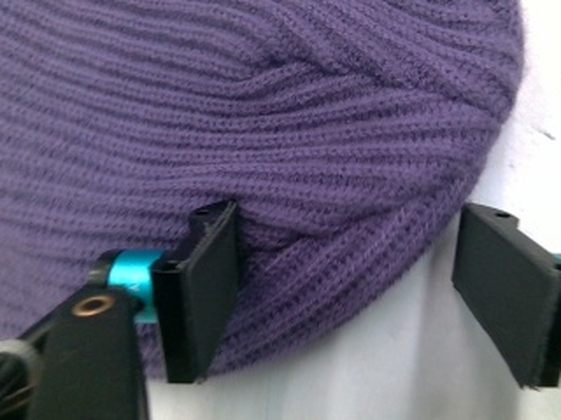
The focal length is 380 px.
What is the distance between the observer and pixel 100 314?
6.4cm

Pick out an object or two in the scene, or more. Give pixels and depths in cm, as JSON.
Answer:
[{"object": "hat", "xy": [228, 112], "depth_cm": 9.6}]

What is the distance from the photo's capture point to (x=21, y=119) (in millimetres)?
114

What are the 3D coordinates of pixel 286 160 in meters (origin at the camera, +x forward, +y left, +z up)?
(0.090, -0.002, 0.012)

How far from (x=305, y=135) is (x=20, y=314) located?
0.294ft

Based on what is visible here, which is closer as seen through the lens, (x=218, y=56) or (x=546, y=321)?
(x=546, y=321)

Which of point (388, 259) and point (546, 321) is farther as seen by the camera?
point (388, 259)

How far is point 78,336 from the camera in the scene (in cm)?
5.9

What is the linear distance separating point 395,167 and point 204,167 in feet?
0.15

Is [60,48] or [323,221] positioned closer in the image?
[323,221]

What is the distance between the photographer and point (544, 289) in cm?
6.1

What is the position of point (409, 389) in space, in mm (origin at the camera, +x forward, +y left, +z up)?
(104, -36, -51)

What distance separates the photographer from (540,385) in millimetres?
65

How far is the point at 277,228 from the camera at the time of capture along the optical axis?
8.7cm

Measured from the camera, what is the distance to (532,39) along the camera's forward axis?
0.354ft

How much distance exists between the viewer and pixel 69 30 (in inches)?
4.42

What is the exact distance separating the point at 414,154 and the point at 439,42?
0.03 meters
